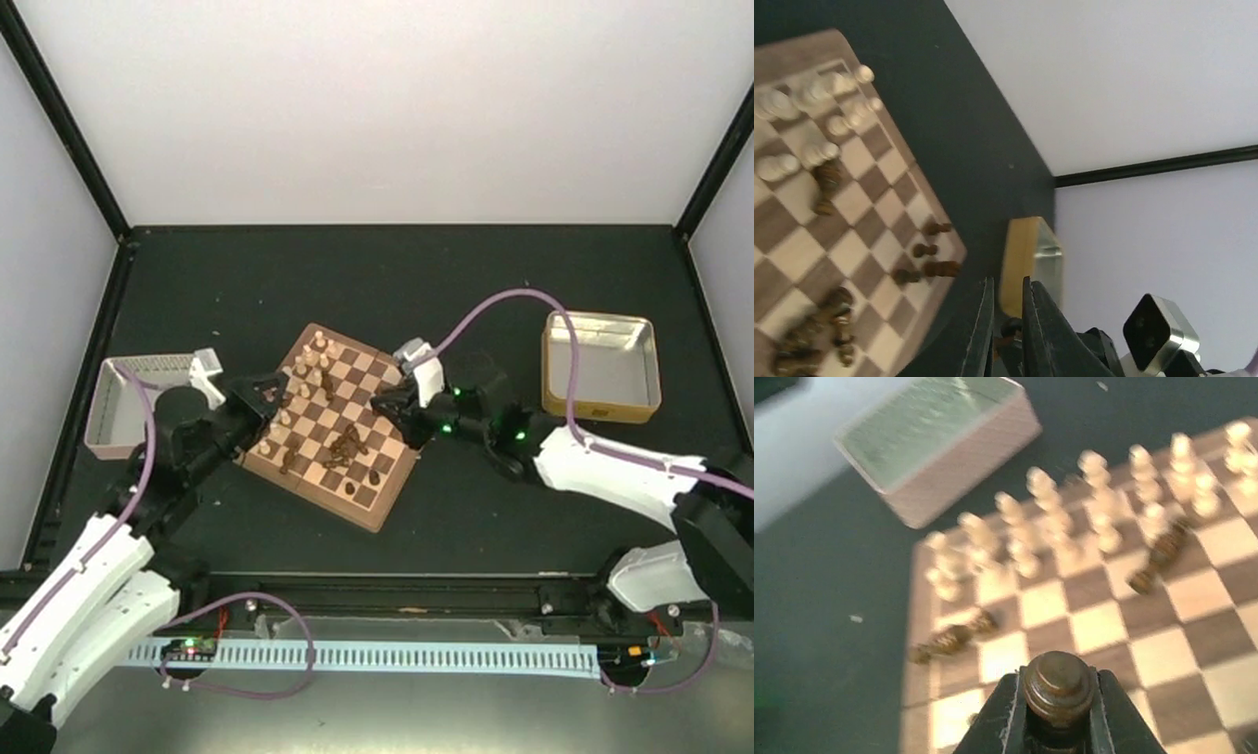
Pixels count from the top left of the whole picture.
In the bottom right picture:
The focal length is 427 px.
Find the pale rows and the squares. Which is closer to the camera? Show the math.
Pale rows: pixel (1102, 504), depth ≈ 30.1 cm
Squares: pixel (1211, 645), depth ≈ 22.5 cm
Comparison: 22.5 < 30.1
Closer: squares
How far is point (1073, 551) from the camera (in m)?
0.29
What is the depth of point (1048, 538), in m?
0.31
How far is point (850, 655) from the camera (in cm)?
34.3
